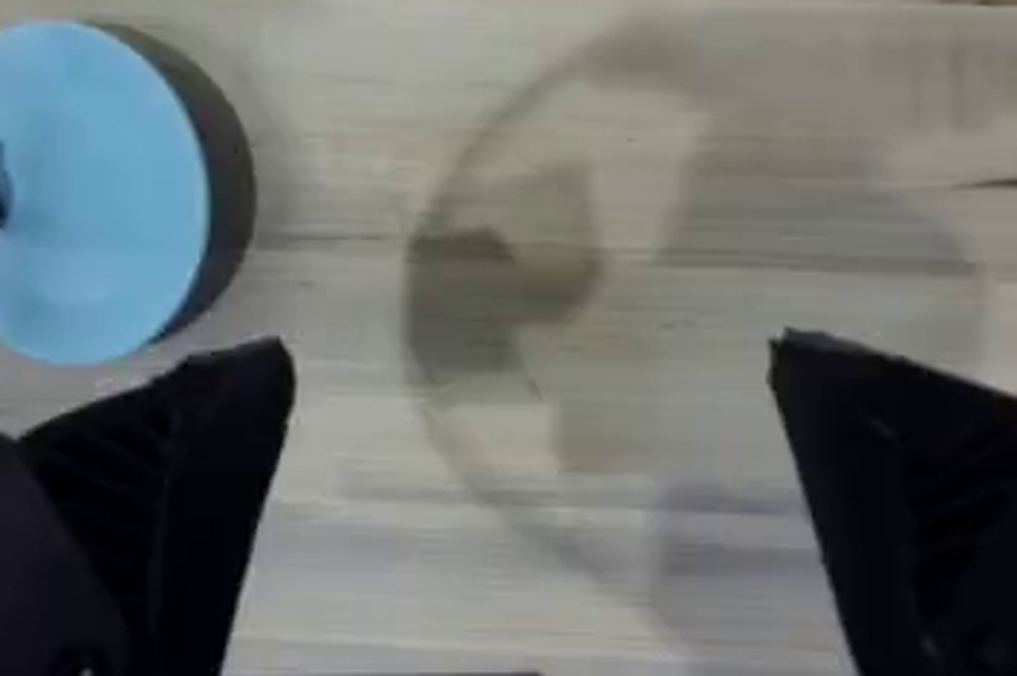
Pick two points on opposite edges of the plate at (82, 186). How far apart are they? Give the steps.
Actual span: about 11.1 cm
Edges: (76, 21), (108, 358)
Span in the image = sqrt((108 - 76)^2 + (358 - 21)^2) = 339 px
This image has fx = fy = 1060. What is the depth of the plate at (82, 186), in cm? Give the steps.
Distance = focal length * actual span / span in the image = 1060 * 11.1 / 339 = 34.7 cm
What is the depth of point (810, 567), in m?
0.379
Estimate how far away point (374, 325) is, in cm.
37.3
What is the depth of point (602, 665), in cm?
38.8
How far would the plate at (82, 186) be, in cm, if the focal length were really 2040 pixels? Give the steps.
Distance = focal length * actual span / span in the image = 2040 * 11.1 / 339 = 66.8 cm
